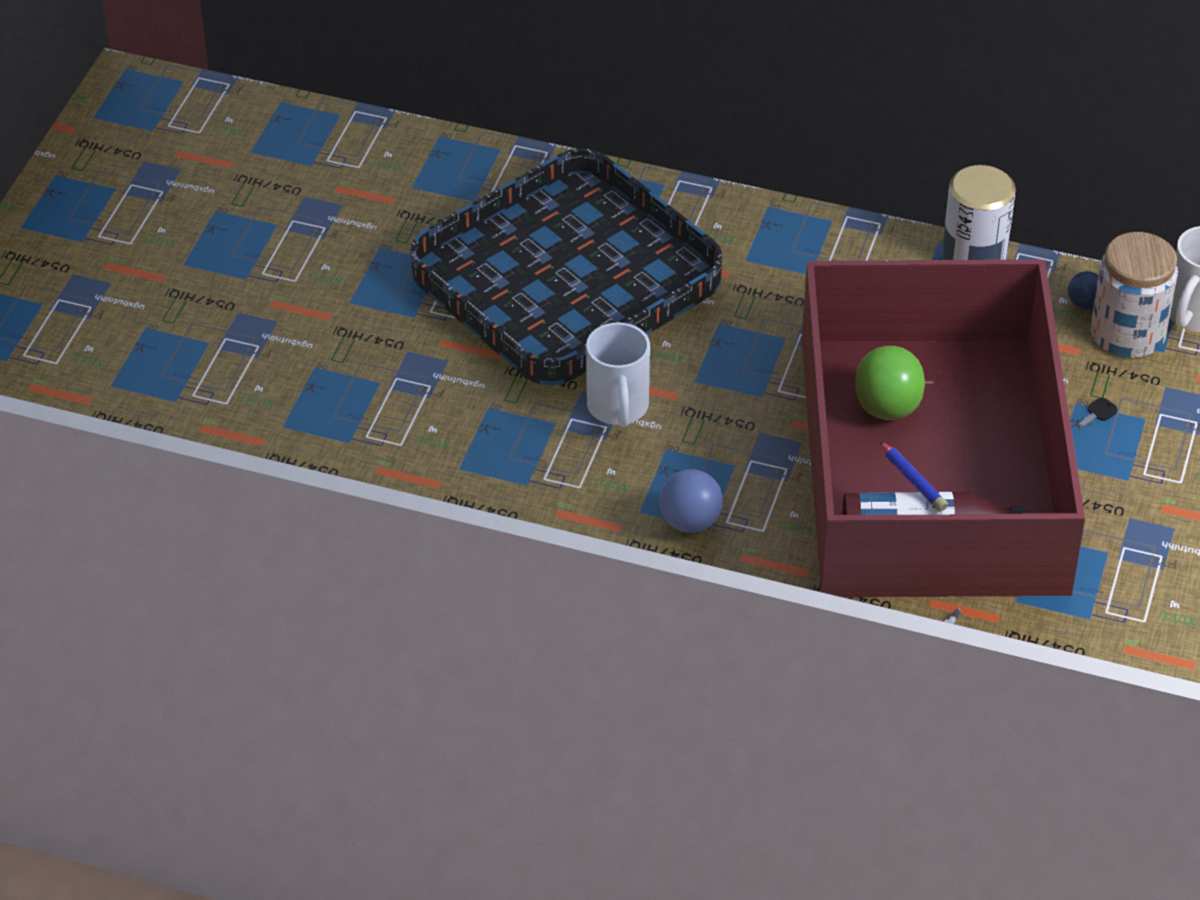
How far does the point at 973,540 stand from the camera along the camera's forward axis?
124.61 inches

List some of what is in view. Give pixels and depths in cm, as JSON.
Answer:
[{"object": "mug", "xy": [618, 373], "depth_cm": 333.9}]

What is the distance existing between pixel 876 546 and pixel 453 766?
555 mm

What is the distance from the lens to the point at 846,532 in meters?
3.154

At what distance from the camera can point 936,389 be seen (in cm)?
343.0

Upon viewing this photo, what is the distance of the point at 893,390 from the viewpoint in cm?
334.2

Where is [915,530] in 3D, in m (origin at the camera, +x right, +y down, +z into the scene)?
(0.319, 0.081, 3.153)

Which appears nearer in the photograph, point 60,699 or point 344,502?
point 344,502

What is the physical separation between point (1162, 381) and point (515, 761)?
2.714 ft

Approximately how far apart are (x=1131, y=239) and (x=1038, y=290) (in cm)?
12.1

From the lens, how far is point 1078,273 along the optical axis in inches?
138.06

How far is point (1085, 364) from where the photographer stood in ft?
11.353

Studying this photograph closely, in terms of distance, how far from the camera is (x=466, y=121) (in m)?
4.169

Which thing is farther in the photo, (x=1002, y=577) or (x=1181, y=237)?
(x=1181, y=237)

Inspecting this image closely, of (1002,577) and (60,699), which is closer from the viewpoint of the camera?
(1002,577)

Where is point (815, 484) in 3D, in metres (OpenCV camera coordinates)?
(0.228, 0.037, 3.297)

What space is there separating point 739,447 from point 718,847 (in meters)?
0.432

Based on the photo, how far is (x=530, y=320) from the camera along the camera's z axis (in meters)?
3.504
